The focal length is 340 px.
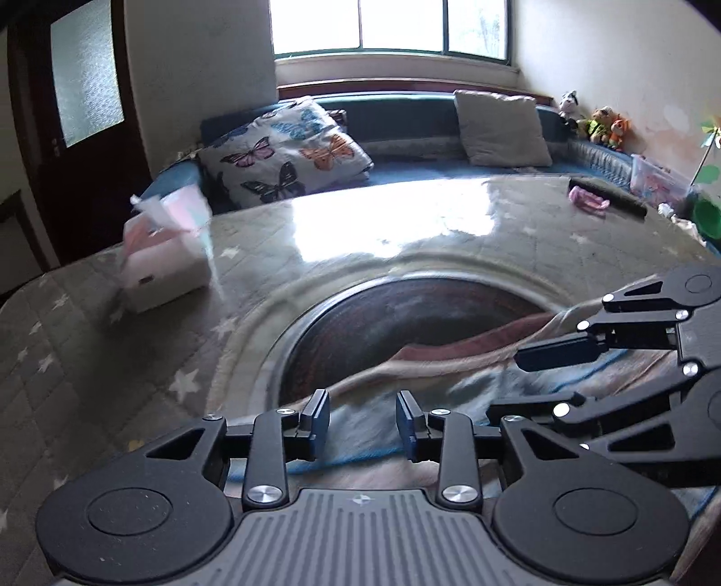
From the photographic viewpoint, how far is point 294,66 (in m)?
1.762

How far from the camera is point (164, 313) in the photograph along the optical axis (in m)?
0.261

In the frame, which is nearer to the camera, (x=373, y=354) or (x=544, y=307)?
(x=373, y=354)

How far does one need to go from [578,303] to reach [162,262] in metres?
0.367

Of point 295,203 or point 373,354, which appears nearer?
point 373,354

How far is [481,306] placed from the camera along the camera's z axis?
0.259 metres

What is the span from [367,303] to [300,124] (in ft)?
4.370

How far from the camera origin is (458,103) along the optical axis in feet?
5.046

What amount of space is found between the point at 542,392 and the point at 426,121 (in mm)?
1796

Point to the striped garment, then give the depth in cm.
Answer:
(455, 397), 18.7 cm

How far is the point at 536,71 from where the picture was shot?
1937 mm

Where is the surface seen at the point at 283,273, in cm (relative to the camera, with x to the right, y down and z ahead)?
(-7.3, -3.9, 29.9)

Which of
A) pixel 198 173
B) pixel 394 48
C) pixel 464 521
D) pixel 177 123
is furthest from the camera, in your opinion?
pixel 394 48

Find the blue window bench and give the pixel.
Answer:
(406, 120)

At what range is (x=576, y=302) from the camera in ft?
0.836

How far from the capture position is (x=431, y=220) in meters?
0.371

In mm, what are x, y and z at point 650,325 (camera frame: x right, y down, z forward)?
(146, 5, 124)

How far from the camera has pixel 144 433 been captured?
17.2 cm

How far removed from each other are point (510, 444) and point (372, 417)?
0.111 meters

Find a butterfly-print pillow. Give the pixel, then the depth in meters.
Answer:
(289,156), 1.216 meters
